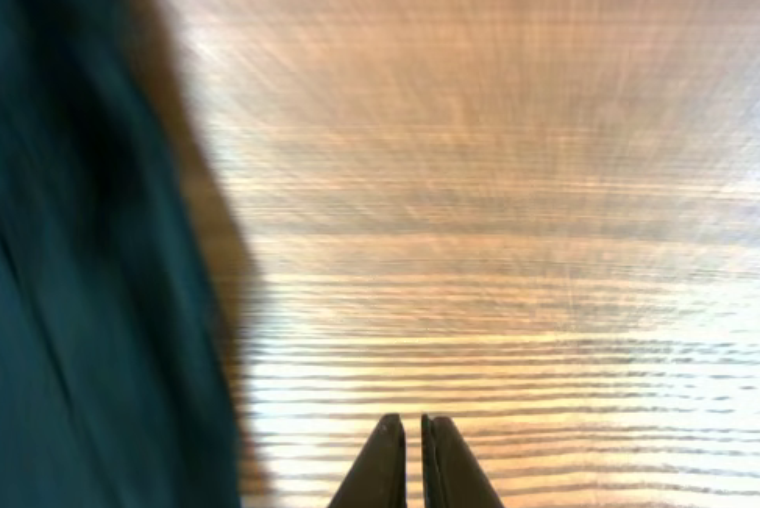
Left or right of the gripper: the black garment located at (83, 435)? Answer: left
Question for the scene: gripper goes 38 mm ahead in its facing direction — is the black garment located at (83, 435) still beyond it? Return a boolean. Answer: true
